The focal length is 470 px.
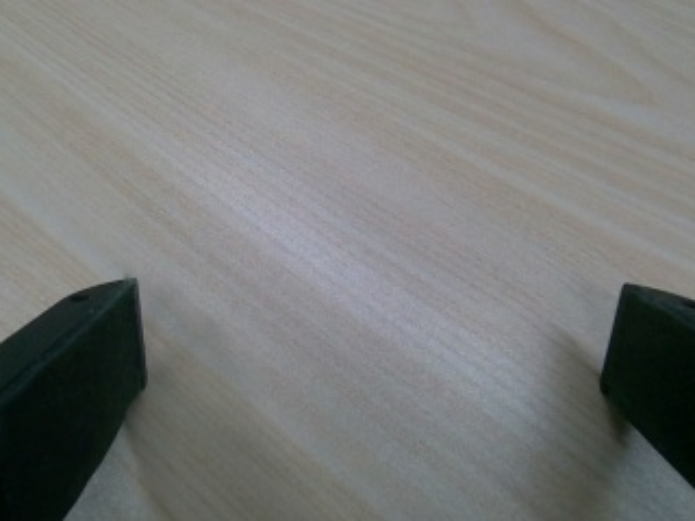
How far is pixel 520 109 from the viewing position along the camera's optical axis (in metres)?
0.135

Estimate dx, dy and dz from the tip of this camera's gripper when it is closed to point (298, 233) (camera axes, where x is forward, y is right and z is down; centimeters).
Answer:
(0.2, -1.5, -1.3)

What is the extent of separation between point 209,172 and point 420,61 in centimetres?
7.1

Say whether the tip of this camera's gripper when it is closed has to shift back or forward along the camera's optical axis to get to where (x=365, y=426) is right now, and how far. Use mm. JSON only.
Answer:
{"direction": "back", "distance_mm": 17}

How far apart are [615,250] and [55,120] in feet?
0.493

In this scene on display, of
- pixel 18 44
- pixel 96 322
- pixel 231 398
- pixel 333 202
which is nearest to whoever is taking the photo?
pixel 96 322

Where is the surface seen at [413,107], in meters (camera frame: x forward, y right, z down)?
(0.133, 0.018, -0.043)

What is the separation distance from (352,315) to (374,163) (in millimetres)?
42

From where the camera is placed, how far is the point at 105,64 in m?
0.137

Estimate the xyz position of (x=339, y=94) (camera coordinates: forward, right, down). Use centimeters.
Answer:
(13.5, -0.2, -4.7)

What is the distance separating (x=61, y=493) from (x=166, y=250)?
60mm

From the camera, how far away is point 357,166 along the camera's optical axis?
0.124 metres

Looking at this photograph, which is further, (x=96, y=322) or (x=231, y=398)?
(x=231, y=398)

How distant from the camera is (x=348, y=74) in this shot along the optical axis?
138 mm

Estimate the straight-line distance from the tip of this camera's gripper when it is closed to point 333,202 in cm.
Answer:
2.3

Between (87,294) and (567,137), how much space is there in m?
0.123

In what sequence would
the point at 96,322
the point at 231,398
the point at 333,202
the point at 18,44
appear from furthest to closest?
the point at 18,44 → the point at 333,202 → the point at 231,398 → the point at 96,322

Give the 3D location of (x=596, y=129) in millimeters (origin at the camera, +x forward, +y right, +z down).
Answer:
(132, 68, -36)

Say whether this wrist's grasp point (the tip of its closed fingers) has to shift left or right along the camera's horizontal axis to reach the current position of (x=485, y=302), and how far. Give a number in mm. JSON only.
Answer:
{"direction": "right", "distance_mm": 28}

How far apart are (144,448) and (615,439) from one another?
0.310 feet

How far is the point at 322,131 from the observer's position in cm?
12.8

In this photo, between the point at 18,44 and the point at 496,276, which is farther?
the point at 18,44

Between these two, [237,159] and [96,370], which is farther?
[237,159]

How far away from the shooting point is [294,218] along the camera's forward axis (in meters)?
0.116

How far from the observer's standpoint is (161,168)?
0.121 m

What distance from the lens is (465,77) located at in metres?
0.139

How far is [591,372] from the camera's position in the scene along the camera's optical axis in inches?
4.05
